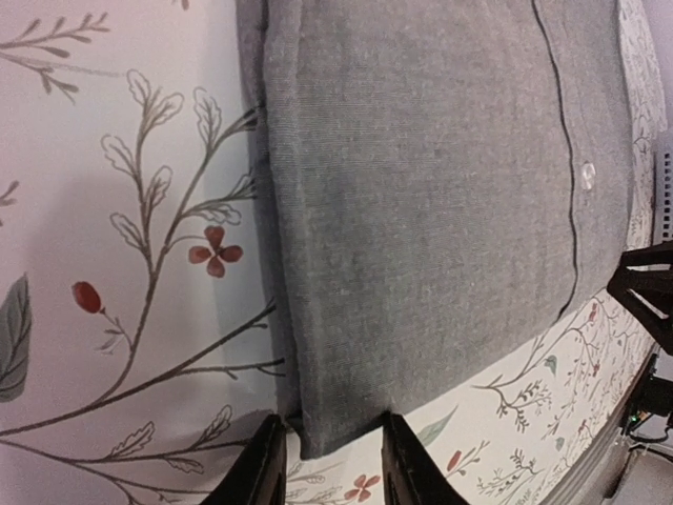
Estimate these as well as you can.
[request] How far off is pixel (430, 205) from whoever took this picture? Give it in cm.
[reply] About 9.9 cm.
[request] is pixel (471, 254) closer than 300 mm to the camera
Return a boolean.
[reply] True
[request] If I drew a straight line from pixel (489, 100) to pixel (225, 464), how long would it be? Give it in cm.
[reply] My estimate is 14.4 cm.
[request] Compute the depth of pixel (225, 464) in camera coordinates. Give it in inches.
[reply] 3.4 in, roughly.
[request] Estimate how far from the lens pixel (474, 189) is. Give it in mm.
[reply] I'd estimate 108 mm.
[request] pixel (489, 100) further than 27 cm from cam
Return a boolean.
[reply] False
